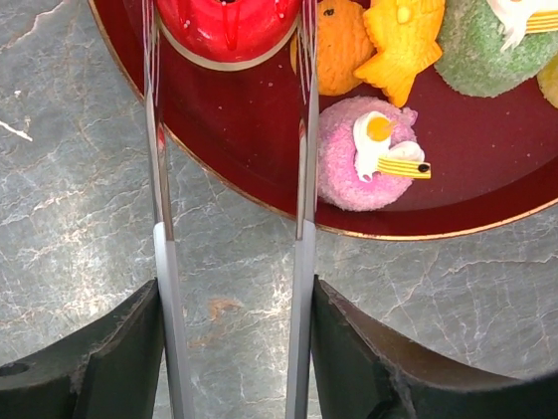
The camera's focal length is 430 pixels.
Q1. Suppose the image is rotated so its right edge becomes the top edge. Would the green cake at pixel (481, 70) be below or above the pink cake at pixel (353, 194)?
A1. above

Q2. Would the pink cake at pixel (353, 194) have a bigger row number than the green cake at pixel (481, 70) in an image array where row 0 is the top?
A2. yes

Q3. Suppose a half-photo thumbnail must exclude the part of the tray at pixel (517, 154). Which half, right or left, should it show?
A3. left

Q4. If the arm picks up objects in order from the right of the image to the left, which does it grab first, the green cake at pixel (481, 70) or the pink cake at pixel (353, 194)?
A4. the green cake

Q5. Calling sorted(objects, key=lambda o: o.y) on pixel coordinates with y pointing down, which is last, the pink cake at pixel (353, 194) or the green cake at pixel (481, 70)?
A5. the pink cake

